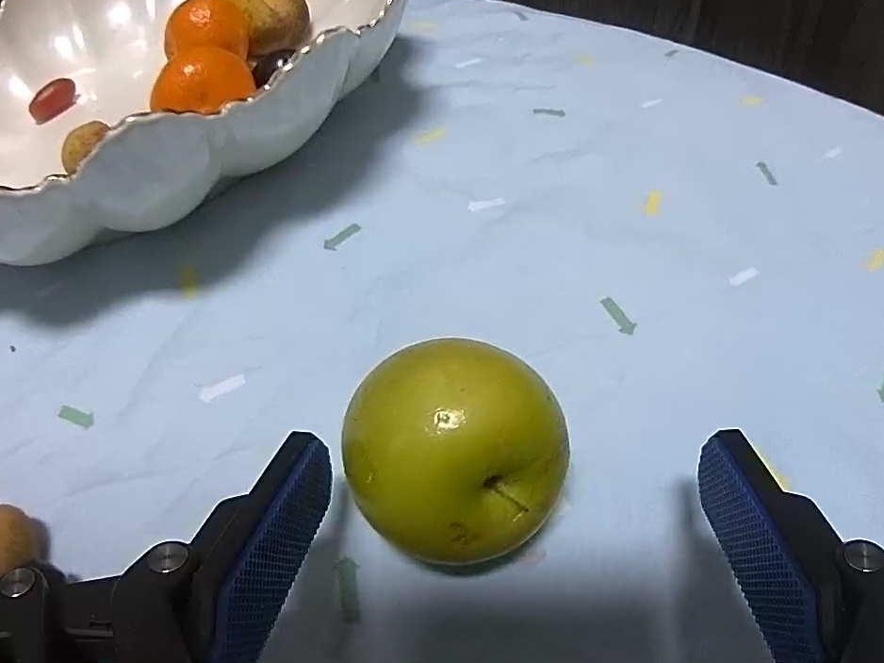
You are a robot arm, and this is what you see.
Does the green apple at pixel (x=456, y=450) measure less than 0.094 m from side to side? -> Yes.
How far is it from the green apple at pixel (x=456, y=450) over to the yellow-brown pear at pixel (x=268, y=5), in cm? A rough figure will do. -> Roughly 25 cm.
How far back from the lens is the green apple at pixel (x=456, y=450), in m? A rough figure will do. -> Roughly 0.10 m.
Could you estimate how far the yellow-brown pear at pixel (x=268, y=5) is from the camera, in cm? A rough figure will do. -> Roughly 25 cm.
